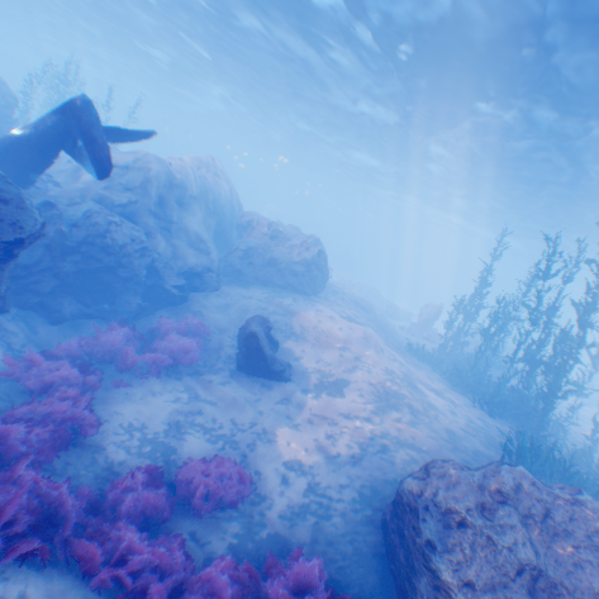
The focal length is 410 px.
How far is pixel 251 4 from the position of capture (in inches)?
753

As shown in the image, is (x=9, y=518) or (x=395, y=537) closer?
(x=9, y=518)

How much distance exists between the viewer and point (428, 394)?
43.8 feet

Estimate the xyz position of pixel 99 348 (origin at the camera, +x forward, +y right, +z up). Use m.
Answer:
(11.79, -5.43, -1.30)

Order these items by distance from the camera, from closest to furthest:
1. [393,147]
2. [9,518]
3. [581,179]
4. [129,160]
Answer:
[9,518]
[129,160]
[581,179]
[393,147]

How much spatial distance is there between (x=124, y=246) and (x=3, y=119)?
39.9 feet

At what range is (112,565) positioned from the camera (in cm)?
632

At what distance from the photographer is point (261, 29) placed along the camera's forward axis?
21.2 metres

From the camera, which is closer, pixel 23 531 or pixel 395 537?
pixel 23 531

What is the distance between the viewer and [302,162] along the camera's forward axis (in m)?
53.4

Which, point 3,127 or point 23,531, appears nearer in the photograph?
point 23,531

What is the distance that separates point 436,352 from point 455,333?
5.36 ft

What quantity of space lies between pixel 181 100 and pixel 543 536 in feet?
173

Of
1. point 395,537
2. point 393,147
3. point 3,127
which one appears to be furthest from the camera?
point 393,147

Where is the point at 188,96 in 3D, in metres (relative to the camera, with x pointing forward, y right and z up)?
(44.51, -12.03, 22.40)

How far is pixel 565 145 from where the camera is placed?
736 inches

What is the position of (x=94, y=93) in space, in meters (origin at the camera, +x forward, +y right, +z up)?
(73.65, -36.13, 37.05)

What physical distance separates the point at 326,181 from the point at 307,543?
57015 mm

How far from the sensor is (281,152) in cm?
5261

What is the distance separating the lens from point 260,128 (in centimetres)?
4433

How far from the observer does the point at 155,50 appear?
109ft

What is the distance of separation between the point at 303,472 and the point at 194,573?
3.38 m

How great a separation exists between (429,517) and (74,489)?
6.06 m
